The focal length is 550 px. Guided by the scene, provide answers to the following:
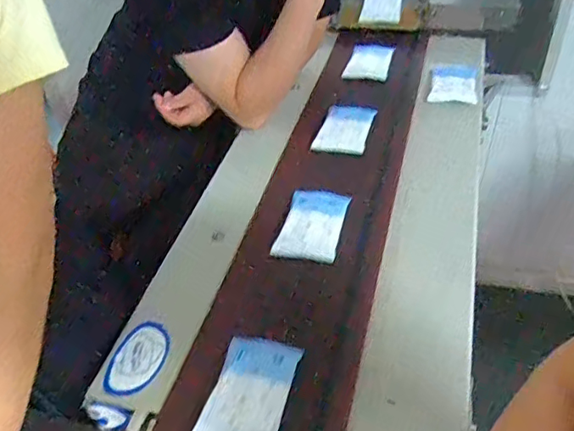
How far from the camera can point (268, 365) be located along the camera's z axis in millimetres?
608

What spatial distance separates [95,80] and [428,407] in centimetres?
75.7

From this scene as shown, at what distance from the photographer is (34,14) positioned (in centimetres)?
43.2

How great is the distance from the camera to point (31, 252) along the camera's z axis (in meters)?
0.523

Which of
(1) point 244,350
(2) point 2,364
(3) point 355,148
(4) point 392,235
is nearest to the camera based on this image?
(2) point 2,364

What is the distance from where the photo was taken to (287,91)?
1.043m

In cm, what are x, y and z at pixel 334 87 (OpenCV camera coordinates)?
(10.0, -26.8, 114.6)

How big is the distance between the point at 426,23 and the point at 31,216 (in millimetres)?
1045

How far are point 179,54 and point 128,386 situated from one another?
549 mm

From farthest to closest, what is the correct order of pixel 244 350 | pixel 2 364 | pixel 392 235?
1. pixel 392 235
2. pixel 244 350
3. pixel 2 364

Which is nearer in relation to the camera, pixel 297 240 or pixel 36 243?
pixel 36 243

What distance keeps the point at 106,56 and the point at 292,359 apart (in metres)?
0.652

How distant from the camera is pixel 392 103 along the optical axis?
1091 mm

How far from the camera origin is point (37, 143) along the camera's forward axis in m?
0.493

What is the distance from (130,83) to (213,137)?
0.168 m

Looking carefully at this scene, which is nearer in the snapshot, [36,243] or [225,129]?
[36,243]

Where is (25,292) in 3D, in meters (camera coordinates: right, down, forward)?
(-0.252, 0.074, 0.525)

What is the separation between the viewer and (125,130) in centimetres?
97.5

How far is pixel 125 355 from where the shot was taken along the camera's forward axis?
660mm

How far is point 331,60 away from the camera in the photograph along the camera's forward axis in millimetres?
1165

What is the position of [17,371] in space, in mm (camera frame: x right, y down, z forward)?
(-257, 148, 520)

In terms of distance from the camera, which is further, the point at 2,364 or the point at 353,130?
the point at 353,130

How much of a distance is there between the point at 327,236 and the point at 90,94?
52.2 centimetres
